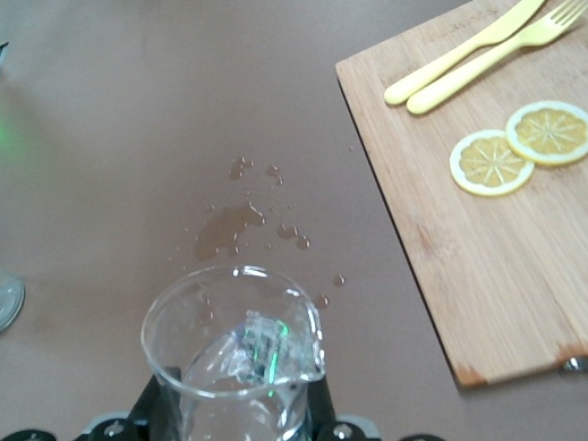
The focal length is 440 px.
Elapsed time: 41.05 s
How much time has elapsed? 41.05 s
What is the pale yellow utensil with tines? Fork
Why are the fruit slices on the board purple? The fruit slices aren't purple; they are yellow with pale rinds.
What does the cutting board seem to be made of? It seems to be made of wood or bamboo.
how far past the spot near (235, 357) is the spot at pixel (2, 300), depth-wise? 29 cm
